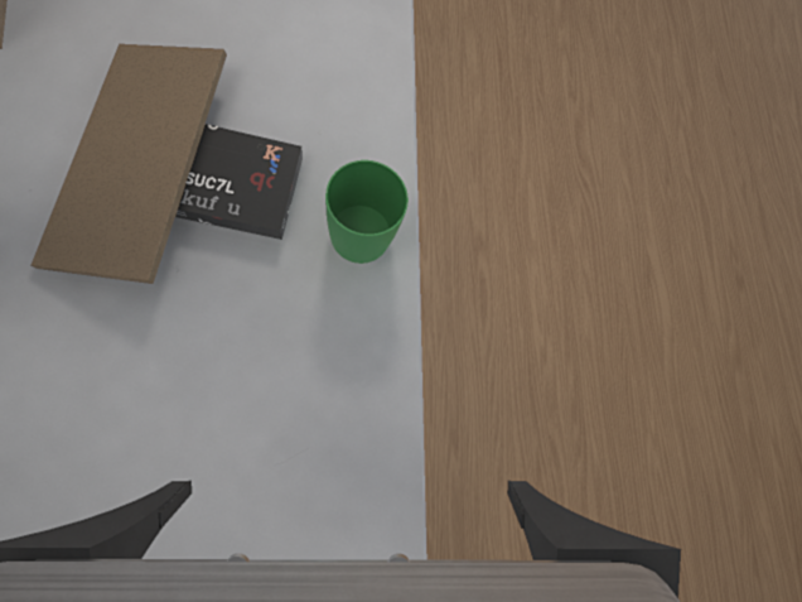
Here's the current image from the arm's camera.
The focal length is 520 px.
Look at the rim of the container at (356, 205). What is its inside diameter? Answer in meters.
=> 0.045 metres
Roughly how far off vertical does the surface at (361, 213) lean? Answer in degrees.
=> 90 degrees
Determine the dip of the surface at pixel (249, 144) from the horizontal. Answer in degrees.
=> 0 degrees
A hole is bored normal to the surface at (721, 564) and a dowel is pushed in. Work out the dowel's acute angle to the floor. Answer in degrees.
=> 90 degrees
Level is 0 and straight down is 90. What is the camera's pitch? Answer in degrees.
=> 73 degrees
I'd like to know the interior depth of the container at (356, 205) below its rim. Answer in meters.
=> 0.053 metres
